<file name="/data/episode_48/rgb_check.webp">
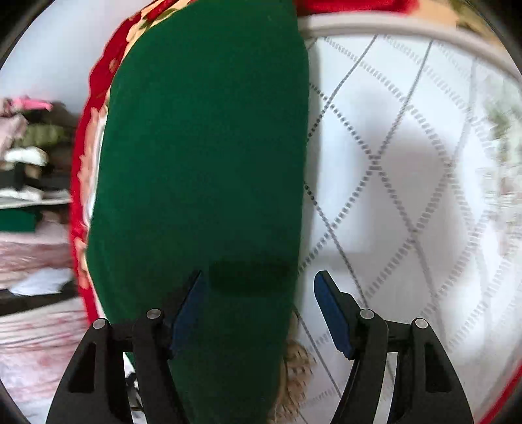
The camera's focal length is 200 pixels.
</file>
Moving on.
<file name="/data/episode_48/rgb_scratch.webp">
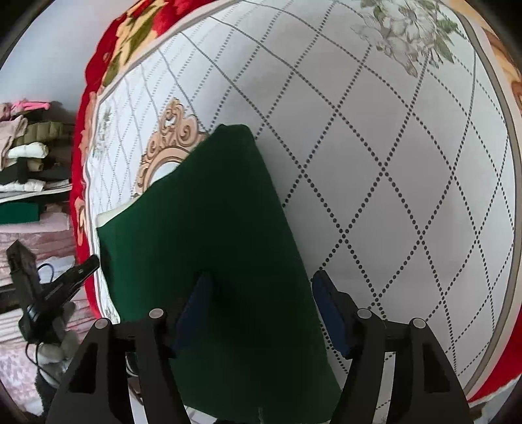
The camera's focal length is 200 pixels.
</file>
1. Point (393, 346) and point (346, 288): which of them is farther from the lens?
point (346, 288)
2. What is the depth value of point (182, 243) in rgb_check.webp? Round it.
5 inches
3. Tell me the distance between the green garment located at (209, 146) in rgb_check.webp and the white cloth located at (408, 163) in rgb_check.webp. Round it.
5 inches
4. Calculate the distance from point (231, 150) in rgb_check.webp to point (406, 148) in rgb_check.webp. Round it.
5 inches
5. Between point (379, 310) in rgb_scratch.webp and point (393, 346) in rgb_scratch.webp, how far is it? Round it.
3 inches
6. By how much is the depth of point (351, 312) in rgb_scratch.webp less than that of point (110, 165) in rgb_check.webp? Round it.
2 inches
